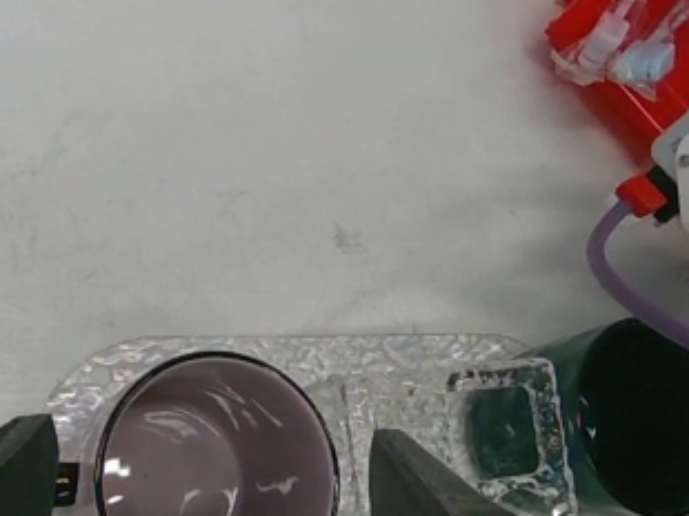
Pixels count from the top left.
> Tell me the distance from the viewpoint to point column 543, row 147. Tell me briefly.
Somewhere near 20.7 inches.
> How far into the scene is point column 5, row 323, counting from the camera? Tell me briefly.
Estimated at 14.0 inches.
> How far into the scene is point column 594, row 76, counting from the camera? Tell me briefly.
19.1 inches from the camera.
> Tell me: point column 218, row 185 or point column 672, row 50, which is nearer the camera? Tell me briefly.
It's point column 218, row 185.
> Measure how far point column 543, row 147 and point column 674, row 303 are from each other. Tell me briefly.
I'd say 4.8 inches.
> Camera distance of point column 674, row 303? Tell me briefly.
It's roughly 21.3 inches from the lens.
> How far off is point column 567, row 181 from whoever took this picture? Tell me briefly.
Close to 20.8 inches.
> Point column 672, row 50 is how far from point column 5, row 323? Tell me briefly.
I get 14.3 inches.
